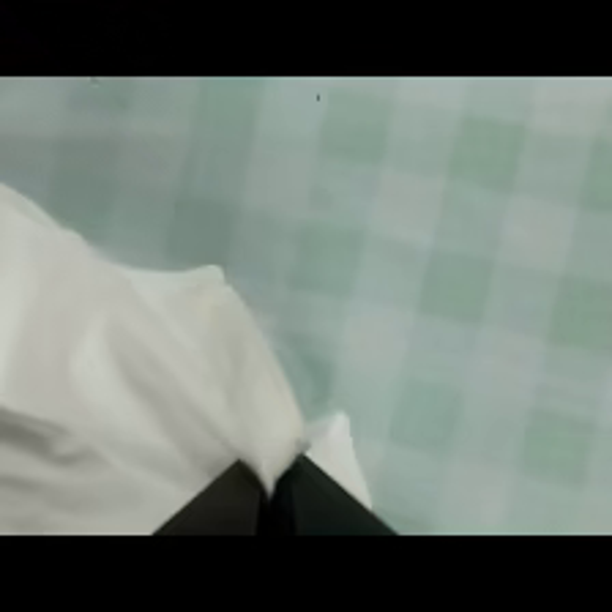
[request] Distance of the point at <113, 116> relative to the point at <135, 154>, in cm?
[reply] About 2.7 centimeters.
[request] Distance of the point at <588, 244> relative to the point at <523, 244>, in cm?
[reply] About 3.7 centimeters.
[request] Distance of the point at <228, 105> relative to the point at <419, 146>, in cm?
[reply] About 11.7 centimeters.
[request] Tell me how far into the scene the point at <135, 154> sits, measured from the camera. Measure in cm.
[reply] About 38.3 centimeters.
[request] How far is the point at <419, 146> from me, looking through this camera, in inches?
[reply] About 14.5 inches.
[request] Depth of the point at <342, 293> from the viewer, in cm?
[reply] About 37.5 centimeters.
